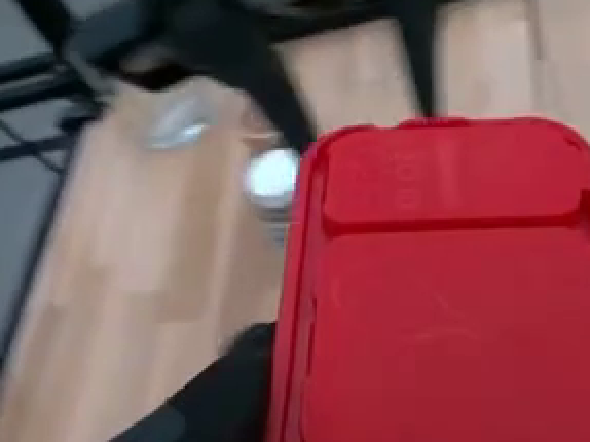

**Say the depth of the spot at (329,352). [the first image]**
0.078 m

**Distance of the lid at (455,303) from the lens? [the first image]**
0.080 m

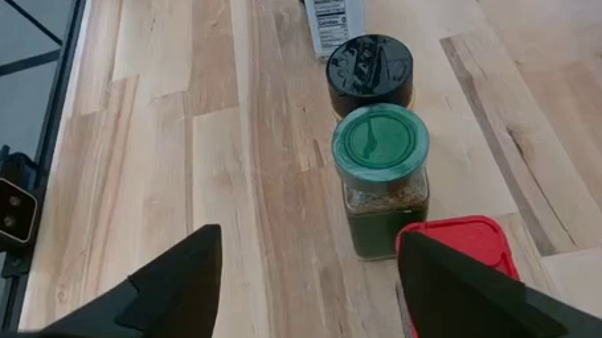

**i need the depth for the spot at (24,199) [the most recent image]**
0.335 m

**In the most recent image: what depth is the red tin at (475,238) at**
0.197 m

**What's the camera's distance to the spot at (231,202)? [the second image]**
0.327 m

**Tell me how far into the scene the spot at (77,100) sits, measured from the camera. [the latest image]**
0.424 m

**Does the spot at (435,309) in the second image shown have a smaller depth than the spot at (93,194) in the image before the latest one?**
Yes

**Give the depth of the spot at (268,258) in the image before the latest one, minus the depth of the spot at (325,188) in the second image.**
0.262 m

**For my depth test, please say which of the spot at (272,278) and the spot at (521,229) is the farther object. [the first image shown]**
The spot at (272,278)

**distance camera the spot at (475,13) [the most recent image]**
0.380 m

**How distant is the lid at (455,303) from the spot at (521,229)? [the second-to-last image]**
0.015 m

